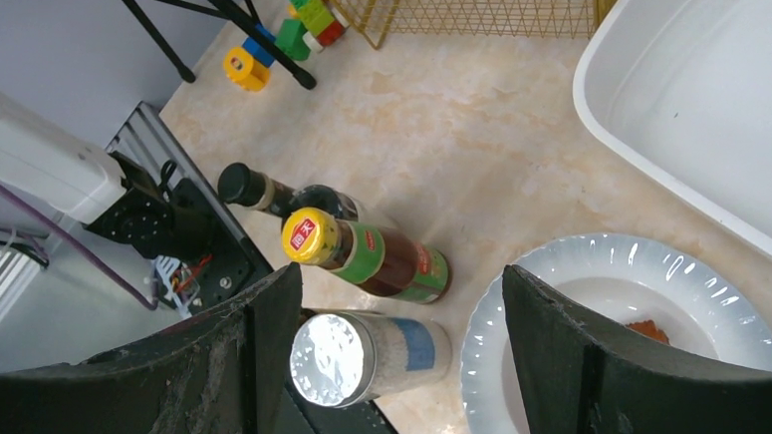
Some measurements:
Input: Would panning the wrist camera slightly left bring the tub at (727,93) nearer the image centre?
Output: no
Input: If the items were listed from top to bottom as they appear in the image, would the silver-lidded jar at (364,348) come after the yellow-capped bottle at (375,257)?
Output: yes
